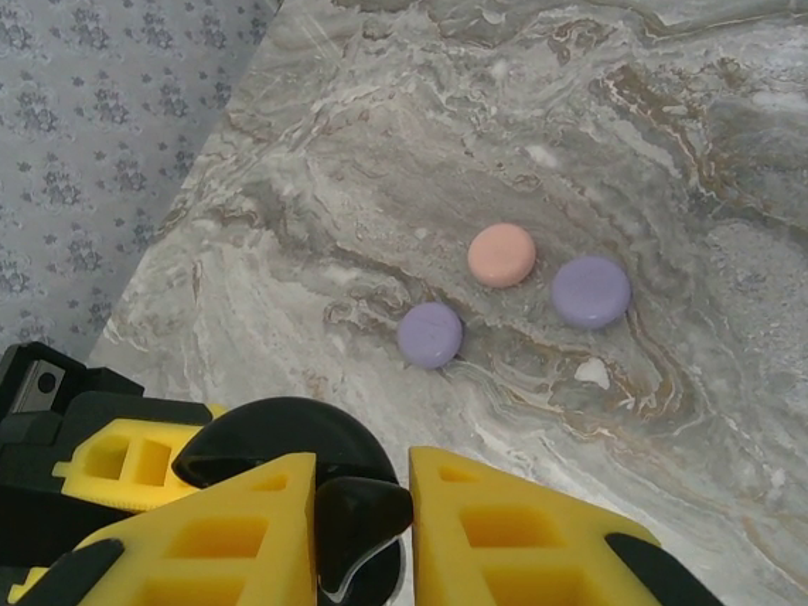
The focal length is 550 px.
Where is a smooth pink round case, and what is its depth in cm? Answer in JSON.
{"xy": [500, 254], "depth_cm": 40.1}
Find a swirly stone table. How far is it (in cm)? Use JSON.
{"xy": [469, 113], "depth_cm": 49.8}
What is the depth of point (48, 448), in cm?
13.7
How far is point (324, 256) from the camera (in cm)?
51.4
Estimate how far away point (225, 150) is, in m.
0.673
